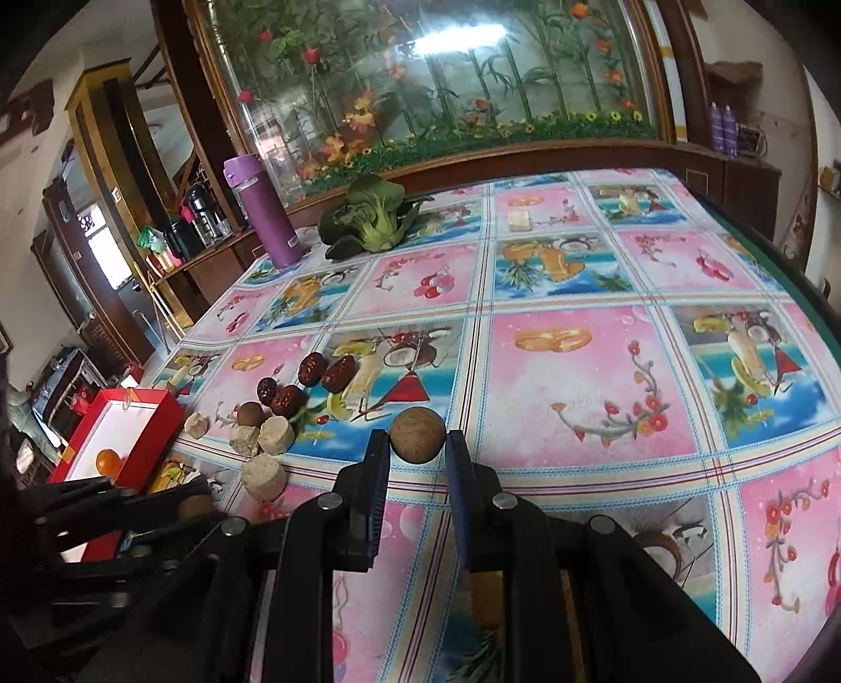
Prompt: To set a cup at the far right of the pair in the image, next to which object should it go, the purple bottle at <246, 174> or the small brown round fruit at <419, 430>?
Response: the small brown round fruit

Prompt: With a depth crop keeping only points farther than some threshold, which of the purple bottle at <246, 174> or the small brown round fruit at <419, 430> could be kept while the other is removed?
Response: the purple bottle

Prompt: If this photo were rotated a full 360 degrees, would the purple bottle at <246, 174> end up to the left or right of the small brown round fruit at <419, 430>?
Response: left

